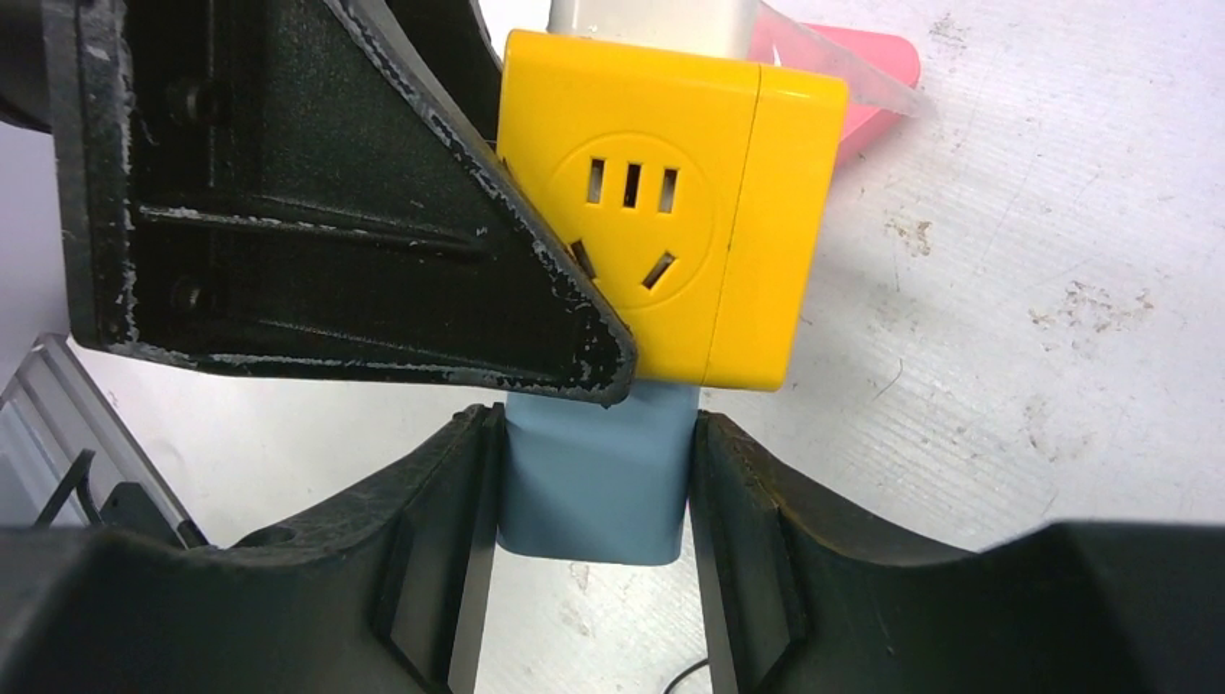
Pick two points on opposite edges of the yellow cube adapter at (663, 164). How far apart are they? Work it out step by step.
True size ≈ 4.9 cm
Endpoints: (638, 345), (679, 54)
Size in the image = √((679 - 638)² + (345 - 54)²) = 294 px
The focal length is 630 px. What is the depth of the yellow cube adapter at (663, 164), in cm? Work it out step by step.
Distance = focal length × true size / size in the image = 630 × 4.9 / 294 = 10.5 cm
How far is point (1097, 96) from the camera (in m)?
0.247
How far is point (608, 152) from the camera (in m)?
0.104
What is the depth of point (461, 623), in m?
0.105
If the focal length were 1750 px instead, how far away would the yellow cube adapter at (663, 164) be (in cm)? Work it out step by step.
Distance = focal length × true size / size in the image = 1750 × 4.9 / 294 = 29.2 cm
